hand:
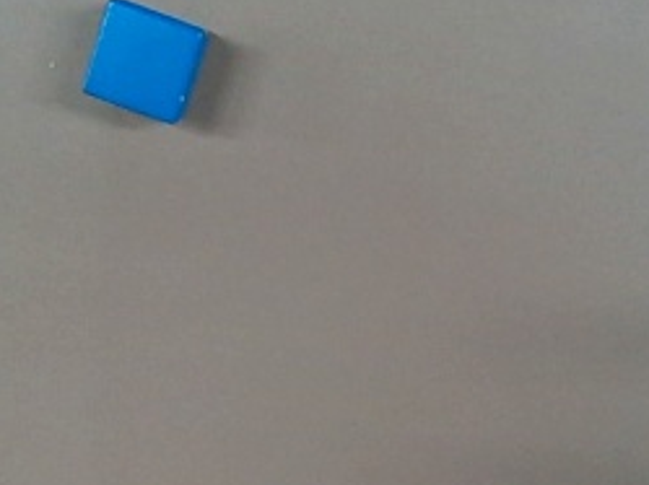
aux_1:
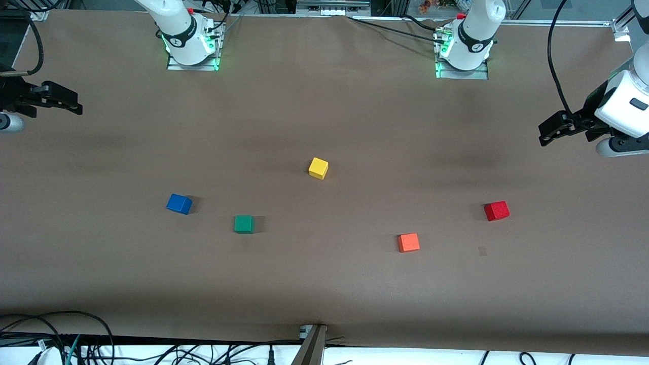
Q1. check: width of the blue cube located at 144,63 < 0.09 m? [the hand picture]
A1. Yes

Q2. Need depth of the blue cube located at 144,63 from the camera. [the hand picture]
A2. 0.498 m

